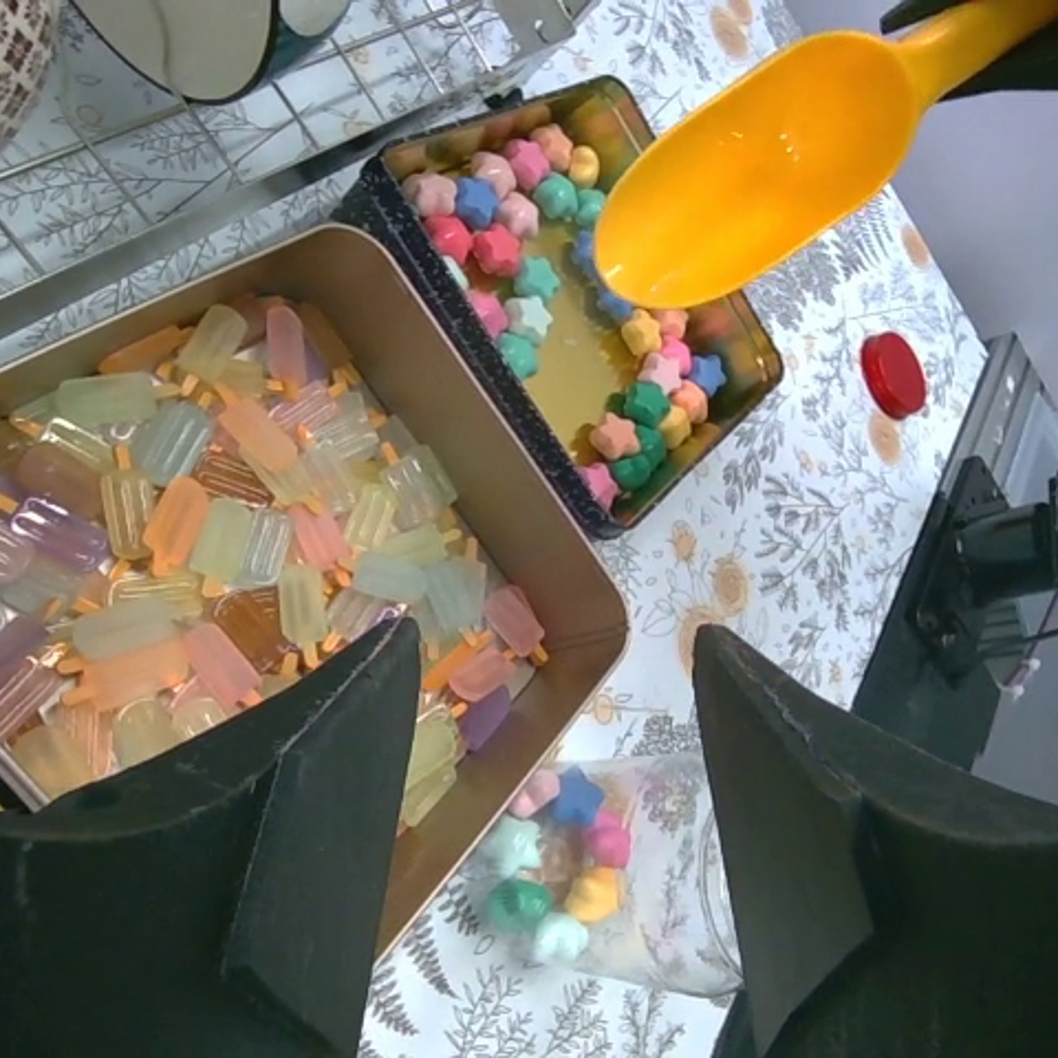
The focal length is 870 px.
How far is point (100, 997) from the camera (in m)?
0.056
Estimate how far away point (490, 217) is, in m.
0.382
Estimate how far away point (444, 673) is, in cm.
32.2
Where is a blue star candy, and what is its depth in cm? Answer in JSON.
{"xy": [576, 805], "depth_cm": 31.7}
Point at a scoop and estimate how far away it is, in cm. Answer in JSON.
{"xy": [803, 142], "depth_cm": 30.6}
